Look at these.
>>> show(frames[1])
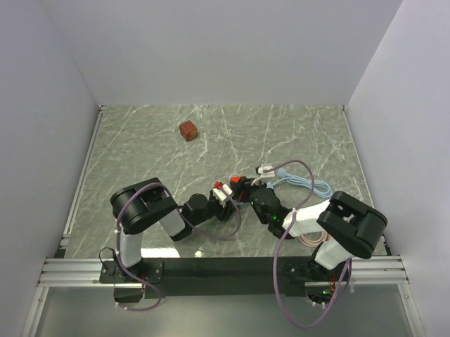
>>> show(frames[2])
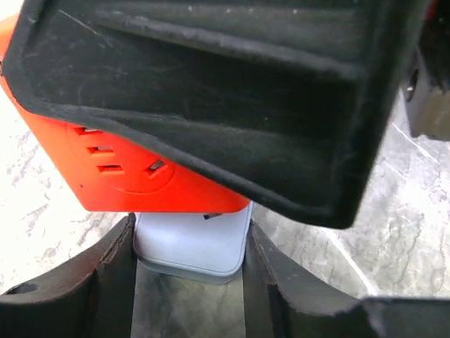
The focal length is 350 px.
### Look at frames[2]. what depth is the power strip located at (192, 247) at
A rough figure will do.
12cm.

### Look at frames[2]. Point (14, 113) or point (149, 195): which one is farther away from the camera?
Point (14, 113).

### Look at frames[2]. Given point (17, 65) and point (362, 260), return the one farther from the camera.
Point (362, 260).

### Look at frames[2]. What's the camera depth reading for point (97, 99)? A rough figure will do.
7cm.

